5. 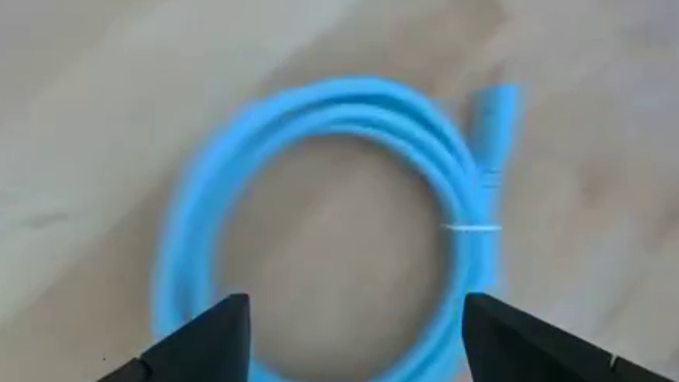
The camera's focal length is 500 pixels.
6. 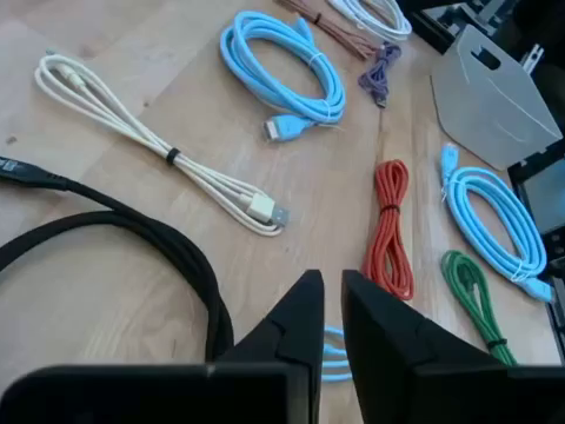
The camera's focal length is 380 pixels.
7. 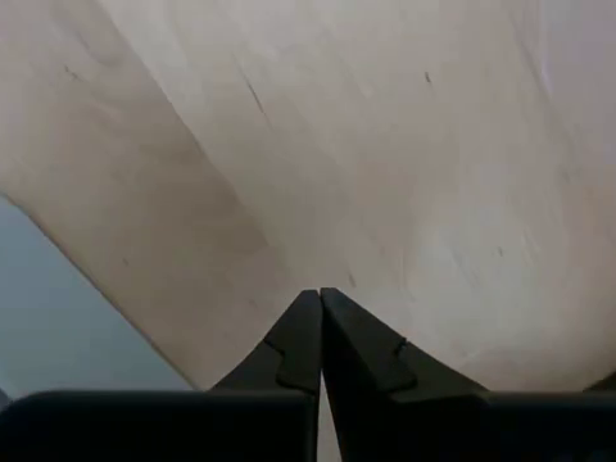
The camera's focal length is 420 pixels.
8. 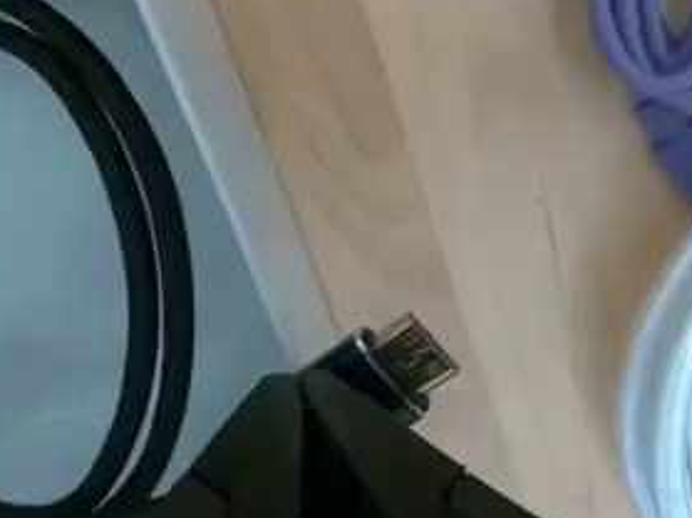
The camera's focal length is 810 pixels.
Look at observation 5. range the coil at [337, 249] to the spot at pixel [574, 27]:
15.0cm
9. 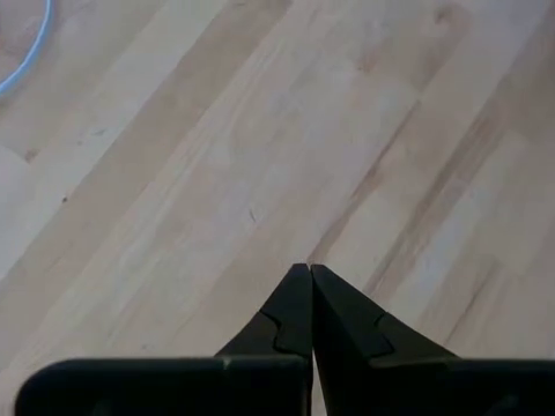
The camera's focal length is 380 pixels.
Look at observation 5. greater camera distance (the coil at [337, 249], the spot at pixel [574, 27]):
the spot at pixel [574, 27]
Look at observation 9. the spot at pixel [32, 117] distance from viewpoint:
31.7cm
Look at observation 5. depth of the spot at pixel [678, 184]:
26.3cm
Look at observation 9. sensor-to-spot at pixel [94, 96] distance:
32.0cm
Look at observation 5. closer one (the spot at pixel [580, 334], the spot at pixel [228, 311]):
the spot at pixel [228, 311]
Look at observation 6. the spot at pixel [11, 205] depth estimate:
18.3cm
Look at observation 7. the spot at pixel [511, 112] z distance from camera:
13.6cm
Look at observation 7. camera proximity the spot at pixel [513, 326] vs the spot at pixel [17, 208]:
the spot at pixel [17, 208]
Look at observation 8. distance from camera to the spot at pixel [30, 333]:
17.9cm
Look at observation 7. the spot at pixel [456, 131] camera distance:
13.4cm
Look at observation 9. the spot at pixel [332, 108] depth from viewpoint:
31.5cm
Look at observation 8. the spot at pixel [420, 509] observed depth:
6.8cm
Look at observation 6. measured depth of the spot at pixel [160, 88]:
27.5cm
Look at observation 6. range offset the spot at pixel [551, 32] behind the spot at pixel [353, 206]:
32.8cm
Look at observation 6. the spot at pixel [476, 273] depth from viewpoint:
32.7cm
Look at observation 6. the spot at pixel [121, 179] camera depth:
22.0cm
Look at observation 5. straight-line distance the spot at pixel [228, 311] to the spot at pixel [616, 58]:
23.1cm
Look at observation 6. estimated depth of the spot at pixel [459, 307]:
31.0cm
